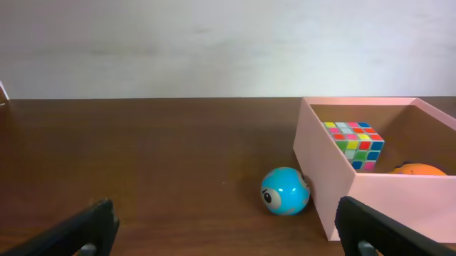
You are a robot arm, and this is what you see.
Before grasping the multicoloured cube, should you move the gripper right?
Yep.
So is the blue ball left of the fingers, or right of them?
Right.
how far forward must the claw go to be level with the multicoloured cube
Give it in centimeters.
Approx. 23.0 centimeters.
